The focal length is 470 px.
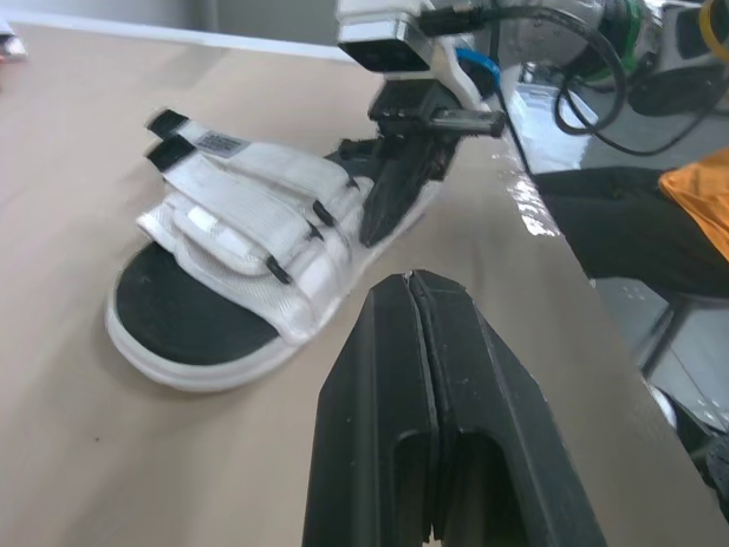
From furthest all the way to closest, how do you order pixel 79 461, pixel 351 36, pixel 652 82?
pixel 652 82 → pixel 351 36 → pixel 79 461

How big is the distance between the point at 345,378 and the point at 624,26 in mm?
374

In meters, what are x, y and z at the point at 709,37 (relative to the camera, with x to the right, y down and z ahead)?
(0.241, -0.165, 0.314)

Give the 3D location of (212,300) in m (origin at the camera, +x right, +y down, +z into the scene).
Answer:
(-0.071, 0.012, 0.216)

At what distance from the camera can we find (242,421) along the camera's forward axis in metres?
0.192

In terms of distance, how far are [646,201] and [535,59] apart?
30.01 inches

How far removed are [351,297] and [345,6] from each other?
156 mm

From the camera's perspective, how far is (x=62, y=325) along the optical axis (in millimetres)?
225

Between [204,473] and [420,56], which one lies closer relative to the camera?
[204,473]

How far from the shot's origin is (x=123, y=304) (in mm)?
210

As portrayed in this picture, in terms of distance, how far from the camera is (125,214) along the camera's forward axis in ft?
1.013

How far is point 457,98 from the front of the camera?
10.85 inches

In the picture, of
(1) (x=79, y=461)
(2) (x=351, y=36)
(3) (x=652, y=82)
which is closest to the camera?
(1) (x=79, y=461)

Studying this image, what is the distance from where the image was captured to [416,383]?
62mm

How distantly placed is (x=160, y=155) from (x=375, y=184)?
124 mm

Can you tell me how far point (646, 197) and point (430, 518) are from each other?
107.4cm

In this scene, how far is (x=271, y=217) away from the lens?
0.730ft

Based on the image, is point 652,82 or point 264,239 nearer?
point 264,239

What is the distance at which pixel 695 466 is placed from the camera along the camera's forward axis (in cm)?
19.9

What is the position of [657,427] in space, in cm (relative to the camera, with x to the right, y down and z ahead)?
(13.7, 7.2, 21.3)

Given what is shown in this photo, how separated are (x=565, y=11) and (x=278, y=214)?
0.248 m

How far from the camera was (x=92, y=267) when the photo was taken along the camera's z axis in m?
0.263

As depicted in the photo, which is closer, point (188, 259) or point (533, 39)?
point (188, 259)
